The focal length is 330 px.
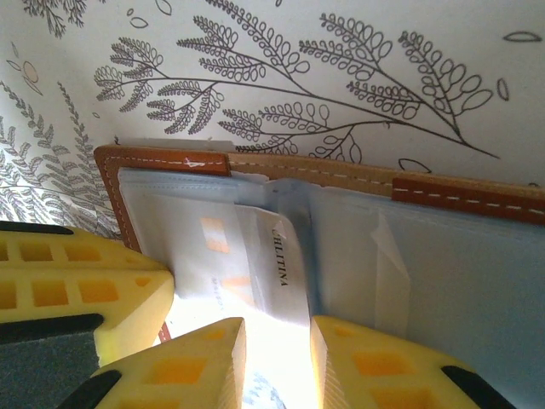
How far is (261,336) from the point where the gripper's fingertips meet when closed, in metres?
0.016

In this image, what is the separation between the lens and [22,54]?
0.385 ft

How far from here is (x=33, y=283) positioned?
0.280 ft

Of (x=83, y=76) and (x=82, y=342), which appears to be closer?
(x=82, y=342)

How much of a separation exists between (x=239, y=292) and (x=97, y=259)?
0.049m

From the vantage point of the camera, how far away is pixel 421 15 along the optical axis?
5.7 cm

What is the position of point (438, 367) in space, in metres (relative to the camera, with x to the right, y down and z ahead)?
(0.031, 0.031, 0.062)

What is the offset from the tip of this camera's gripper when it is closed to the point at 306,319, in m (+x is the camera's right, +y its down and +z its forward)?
(0.008, -0.003, 0.000)

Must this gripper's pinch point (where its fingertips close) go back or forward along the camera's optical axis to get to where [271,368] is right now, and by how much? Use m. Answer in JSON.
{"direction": "forward", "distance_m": 0.018}

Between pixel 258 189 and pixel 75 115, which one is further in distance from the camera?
pixel 75 115

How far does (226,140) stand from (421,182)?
50 mm

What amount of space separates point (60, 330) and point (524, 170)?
4.04 inches

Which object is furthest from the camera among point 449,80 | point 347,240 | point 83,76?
point 83,76

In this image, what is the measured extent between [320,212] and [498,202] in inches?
1.43

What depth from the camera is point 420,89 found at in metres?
0.063

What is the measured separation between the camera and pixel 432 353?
0.067 metres

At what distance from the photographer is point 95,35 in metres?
0.096

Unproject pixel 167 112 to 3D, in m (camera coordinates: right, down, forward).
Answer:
(-0.031, -0.027, 0.096)

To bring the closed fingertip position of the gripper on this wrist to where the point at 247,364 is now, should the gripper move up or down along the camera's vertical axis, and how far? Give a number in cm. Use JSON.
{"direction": "down", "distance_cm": 2.0}

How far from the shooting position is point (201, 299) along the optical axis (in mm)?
116

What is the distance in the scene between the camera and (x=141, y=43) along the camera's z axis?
89mm

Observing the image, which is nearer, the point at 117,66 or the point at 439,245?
the point at 439,245

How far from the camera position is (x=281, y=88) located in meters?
0.076

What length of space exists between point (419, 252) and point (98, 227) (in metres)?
0.132

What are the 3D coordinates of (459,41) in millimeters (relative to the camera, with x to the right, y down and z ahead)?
(32, -28, 57)

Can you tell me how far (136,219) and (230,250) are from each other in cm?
4.1

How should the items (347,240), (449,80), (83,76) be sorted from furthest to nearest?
(83,76), (347,240), (449,80)
